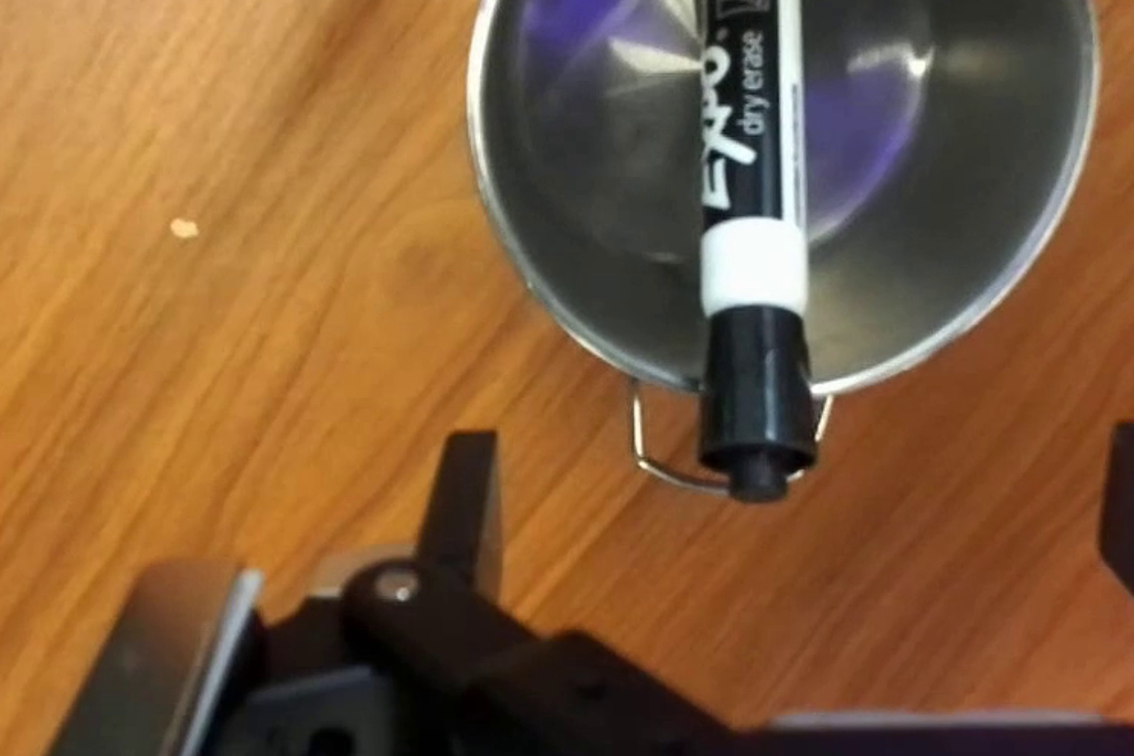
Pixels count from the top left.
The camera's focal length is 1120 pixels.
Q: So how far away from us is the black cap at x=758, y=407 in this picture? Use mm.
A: Around 188 mm.
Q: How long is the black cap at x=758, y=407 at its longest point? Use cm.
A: My estimate is 3.5 cm.
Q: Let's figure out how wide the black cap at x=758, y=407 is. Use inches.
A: About 0.7 in across.
